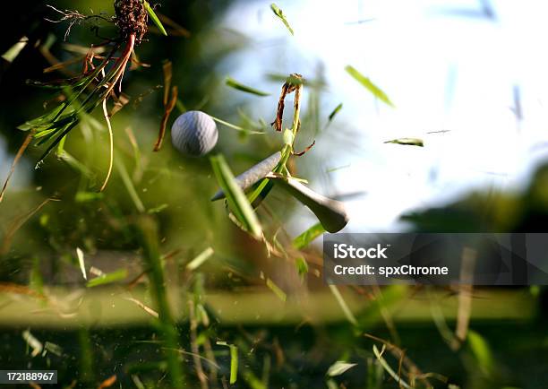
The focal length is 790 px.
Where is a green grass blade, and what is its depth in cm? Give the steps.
Position in the image: (235, 197)
Endpoints: (213, 157), (259, 238)
Apparent size = √((259 - 213)² + (238 - 157)²) = 93 px
Real size ≈ 5.5 cm
Depth = focal length × real size / apparent size = 790 × 5.5 / 93 = 46.7 cm
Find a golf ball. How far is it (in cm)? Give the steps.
Position in the image: (194, 133)
Endpoints: (171, 133), (218, 134)
Apparent size = √((218 - 171)² + (134 - 133)²) = 47 px
Real size ≈ 4.1 cm
Depth = focal length × real size / apparent size = 790 × 4.1 / 47 = 68.9 cm
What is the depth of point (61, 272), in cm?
90.2
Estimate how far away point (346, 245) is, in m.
0.666
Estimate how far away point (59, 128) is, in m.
0.627
